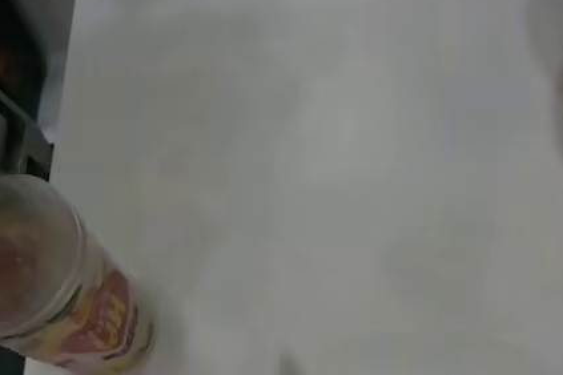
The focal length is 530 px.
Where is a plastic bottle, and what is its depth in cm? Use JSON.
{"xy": [33, 287], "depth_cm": 19.0}
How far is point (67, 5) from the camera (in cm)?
124.7
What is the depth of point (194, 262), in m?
0.355
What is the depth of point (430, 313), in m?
0.340
